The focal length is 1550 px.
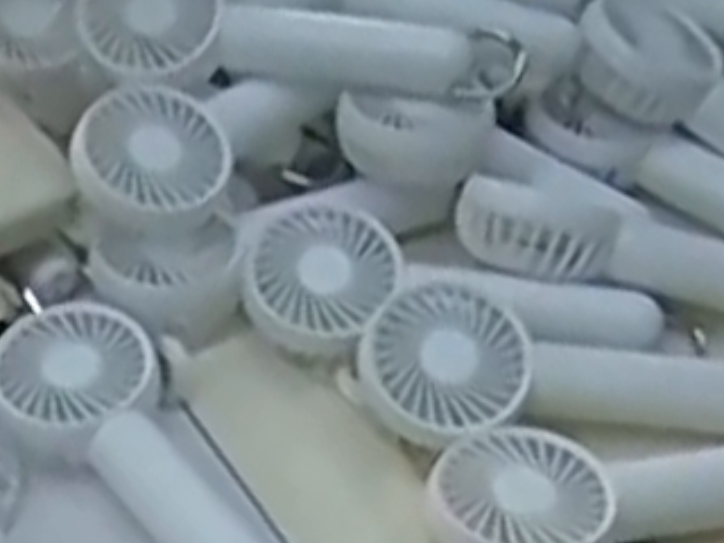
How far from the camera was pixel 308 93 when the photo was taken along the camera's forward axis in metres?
0.61

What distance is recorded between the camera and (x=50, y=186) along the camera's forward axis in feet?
1.85

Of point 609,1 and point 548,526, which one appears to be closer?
point 548,526

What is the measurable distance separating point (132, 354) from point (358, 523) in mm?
97

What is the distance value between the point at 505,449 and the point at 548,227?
9.6 cm

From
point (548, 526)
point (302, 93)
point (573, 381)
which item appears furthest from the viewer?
point (302, 93)

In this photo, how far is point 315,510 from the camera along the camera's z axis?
0.52m

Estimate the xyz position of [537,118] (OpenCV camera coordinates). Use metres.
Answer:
(0.070, -0.061, 0.629)

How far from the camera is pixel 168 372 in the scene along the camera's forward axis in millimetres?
545

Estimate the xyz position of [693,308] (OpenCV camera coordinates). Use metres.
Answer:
(0.120, 0.014, 0.577)

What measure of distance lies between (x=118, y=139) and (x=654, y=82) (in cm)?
20.5

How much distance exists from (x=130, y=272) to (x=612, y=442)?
0.18 meters

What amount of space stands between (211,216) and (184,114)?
0.04 meters

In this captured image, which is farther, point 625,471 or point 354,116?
point 354,116

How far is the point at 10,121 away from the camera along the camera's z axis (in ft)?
1.91

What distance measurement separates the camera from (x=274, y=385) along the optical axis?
1.813 feet

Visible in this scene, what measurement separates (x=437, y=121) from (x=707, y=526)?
18.0 cm

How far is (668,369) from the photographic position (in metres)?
0.54

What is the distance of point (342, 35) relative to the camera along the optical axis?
0.58 meters

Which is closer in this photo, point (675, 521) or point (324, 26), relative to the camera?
point (675, 521)

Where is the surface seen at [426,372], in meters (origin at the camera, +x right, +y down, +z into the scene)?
(0.021, 0.033, 0.520)

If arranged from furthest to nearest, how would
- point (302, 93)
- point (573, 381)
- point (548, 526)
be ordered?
point (302, 93), point (573, 381), point (548, 526)

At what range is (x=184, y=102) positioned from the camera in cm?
57.4
